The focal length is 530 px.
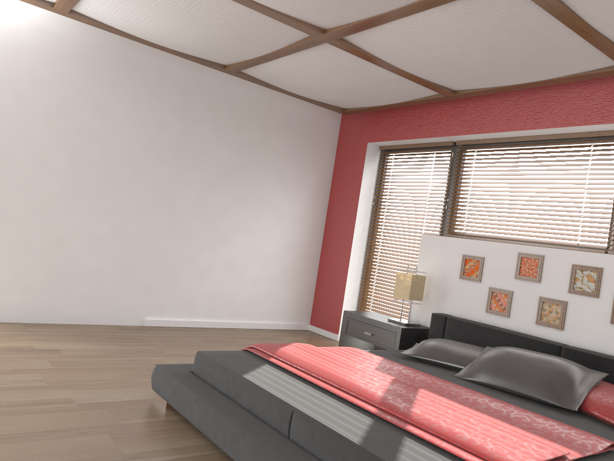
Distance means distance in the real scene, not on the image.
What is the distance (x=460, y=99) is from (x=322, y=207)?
193 cm

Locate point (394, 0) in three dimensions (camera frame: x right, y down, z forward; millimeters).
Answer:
(479, -1255, 2901)

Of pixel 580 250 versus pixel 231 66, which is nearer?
pixel 580 250

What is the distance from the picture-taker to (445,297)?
4431 millimetres

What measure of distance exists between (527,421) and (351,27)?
8.05 feet

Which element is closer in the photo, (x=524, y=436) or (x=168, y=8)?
(x=524, y=436)

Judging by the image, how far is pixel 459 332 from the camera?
4062mm

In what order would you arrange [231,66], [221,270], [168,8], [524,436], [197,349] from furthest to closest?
[221,270] > [231,66] > [197,349] > [168,8] > [524,436]

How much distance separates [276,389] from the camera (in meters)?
2.39

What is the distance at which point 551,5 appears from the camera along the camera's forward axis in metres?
2.70

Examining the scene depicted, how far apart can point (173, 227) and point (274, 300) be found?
139 cm

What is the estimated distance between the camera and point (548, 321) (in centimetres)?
372

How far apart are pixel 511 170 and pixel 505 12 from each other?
5.93 ft

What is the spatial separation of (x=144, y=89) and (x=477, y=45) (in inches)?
112

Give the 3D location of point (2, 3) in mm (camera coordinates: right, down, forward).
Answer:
(-2277, -1690, 3970)

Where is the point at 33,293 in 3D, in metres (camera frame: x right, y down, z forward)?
(-2.18, 0.50, 4.25)

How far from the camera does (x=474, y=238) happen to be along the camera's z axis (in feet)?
15.1

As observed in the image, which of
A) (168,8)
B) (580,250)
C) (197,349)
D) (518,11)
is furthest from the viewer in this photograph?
(197,349)

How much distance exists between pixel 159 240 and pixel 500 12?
3.35m

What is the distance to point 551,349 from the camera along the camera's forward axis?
3485 millimetres

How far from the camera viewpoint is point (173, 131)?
484 cm

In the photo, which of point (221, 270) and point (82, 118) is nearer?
point (82, 118)

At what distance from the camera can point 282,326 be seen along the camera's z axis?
18.8 feet
